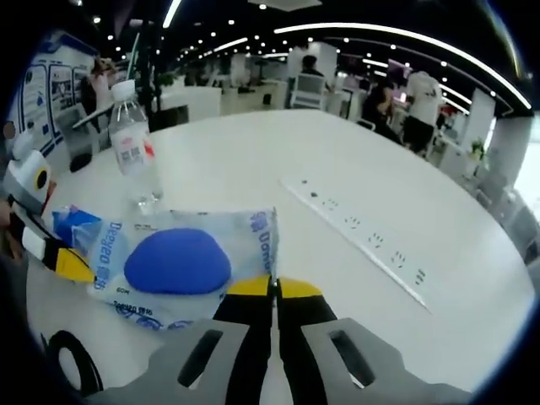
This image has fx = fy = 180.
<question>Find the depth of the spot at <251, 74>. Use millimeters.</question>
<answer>4032</answer>
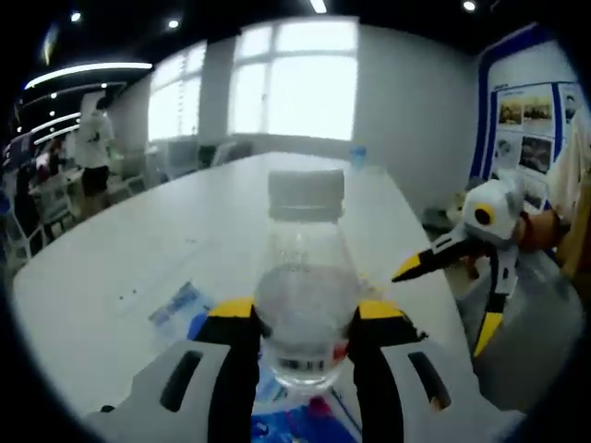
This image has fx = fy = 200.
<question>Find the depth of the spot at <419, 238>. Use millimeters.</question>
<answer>515</answer>
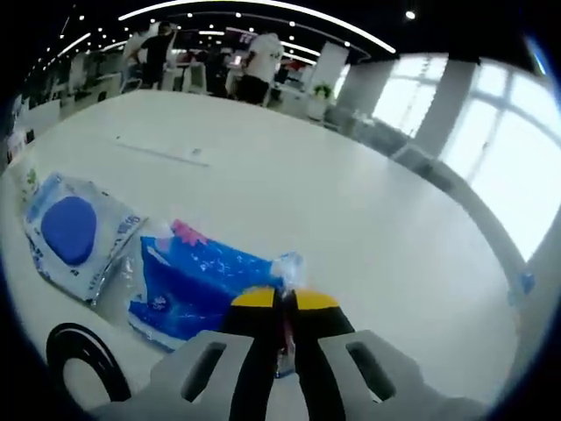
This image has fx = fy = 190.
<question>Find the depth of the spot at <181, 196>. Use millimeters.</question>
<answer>196</answer>
